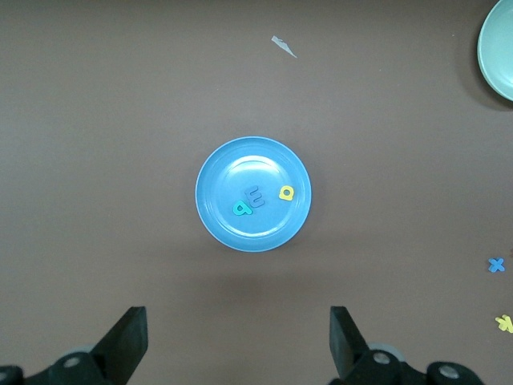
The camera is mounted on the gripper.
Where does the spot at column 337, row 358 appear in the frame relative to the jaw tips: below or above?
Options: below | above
below
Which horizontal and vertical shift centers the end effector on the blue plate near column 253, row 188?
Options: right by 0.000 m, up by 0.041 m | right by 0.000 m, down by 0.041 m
right by 0.000 m, up by 0.041 m
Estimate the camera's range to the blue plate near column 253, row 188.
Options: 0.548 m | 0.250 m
0.548 m
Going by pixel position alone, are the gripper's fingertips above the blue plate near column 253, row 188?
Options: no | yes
no
